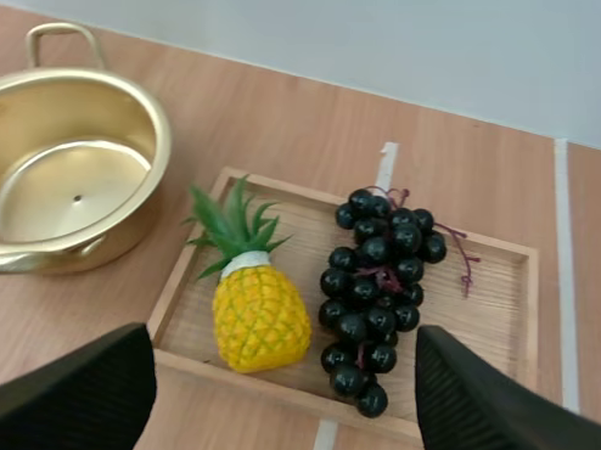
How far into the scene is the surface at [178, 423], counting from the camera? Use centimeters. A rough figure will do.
It's 31 cm away.
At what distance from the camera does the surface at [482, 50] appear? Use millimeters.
Approximately 395 mm.
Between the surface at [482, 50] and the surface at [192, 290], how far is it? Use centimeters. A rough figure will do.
Around 31 cm, point to point.
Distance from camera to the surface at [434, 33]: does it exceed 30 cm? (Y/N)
Y.
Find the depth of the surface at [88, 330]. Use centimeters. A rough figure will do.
The surface at [88, 330] sits about 34 cm away.
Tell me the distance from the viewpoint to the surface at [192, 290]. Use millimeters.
349 mm, roughly.
